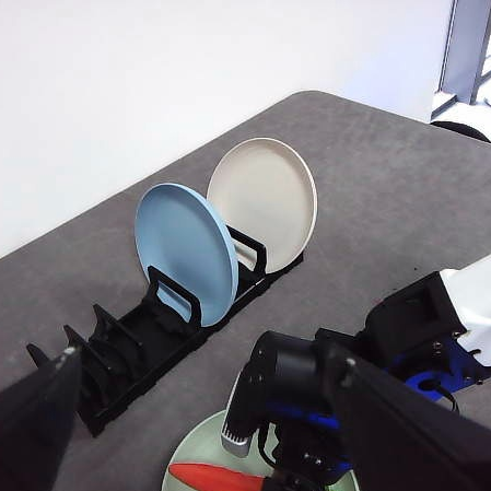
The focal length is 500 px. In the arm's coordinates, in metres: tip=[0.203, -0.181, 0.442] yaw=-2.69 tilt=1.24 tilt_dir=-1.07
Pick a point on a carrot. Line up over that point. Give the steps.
Carrot: at (213, 486)
Going straight down, the gripper lands: below the picture
Error right in the picture ≈ -0.043 m
Error up in the picture ≈ 0.168 m
Picture right, in the arm's axes = (cos(yaw), sin(yaw)) = (cos(-2.69), sin(-2.69)) = (-0.900, -0.436)
Picture up, in the arm's axes = (-sin(yaw), cos(yaw)) = (0.436, -0.900)
Move = error right · picture right + error up · picture up = -0.043 · (-0.900, -0.436) + 0.168 · (0.436, -0.900) = (0.112, -0.132) m
Target = tip + move = (0.203, -0.181) + (0.112, -0.132) = (0.315, -0.313) m
Length of the move = √(0.112² + (-0.132)²) = 0.173 m
Lined up before the move (within 0.02 m)? 0.173 ≥ 0.02, so no
